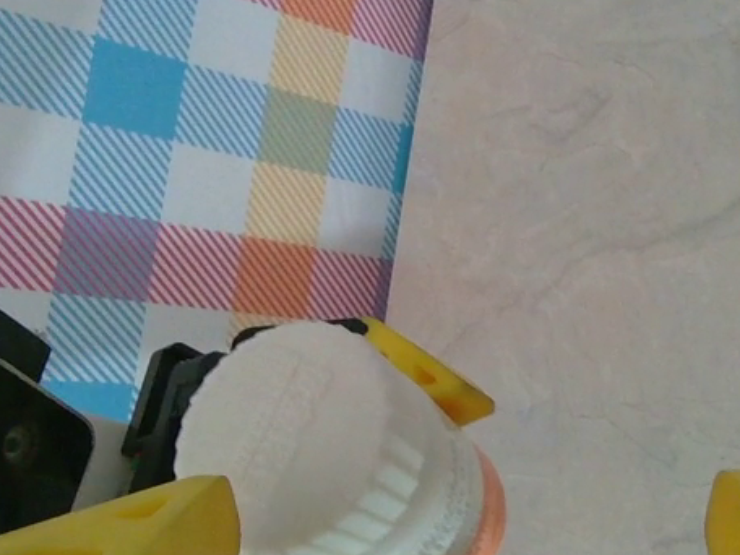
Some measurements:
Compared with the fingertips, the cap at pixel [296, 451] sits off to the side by 2.8 centimetres to the left.
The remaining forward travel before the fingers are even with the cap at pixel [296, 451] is 1.2 centimetres.
